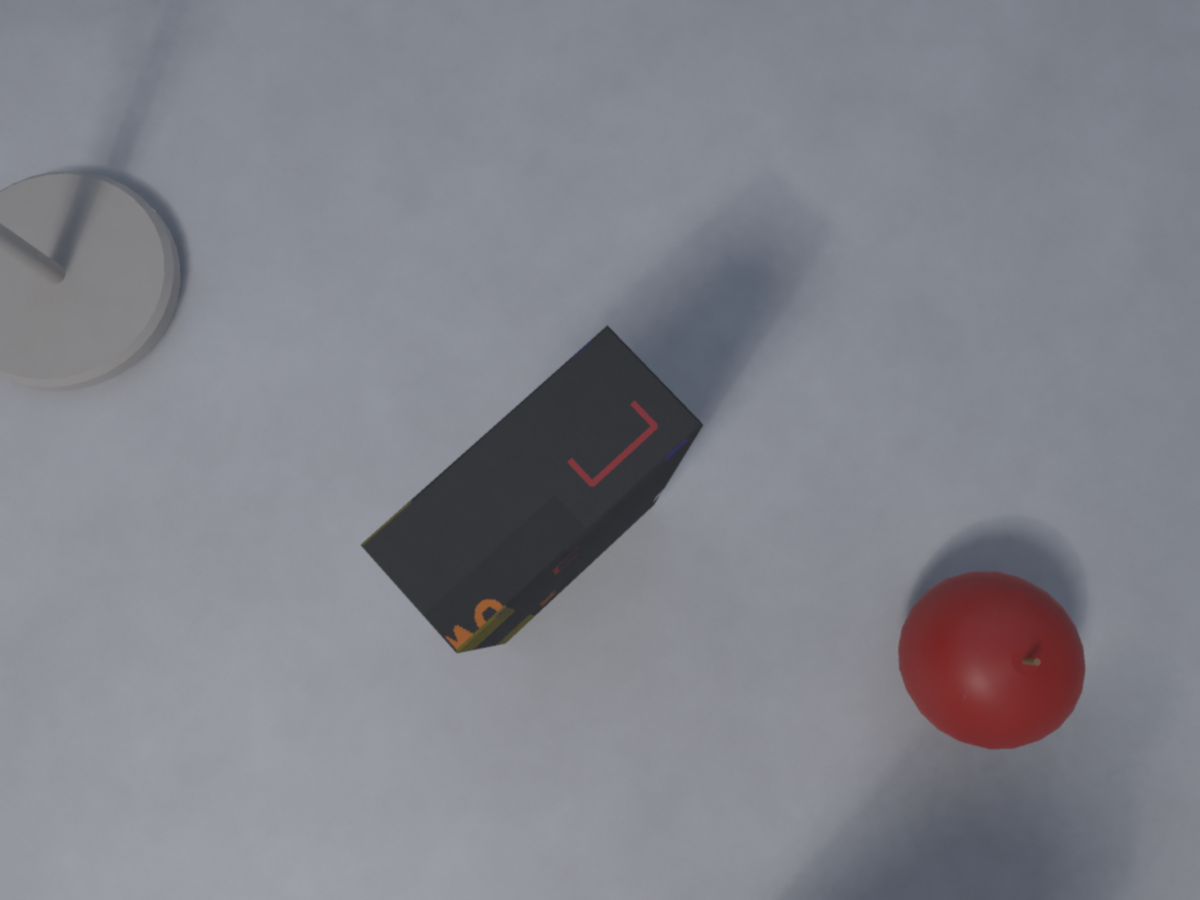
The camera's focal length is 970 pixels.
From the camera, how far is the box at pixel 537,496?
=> ~26.8cm.
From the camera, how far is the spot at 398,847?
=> ~42.2cm.
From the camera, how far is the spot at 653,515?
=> ~45.0cm.
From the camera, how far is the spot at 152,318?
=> ~44.8cm.
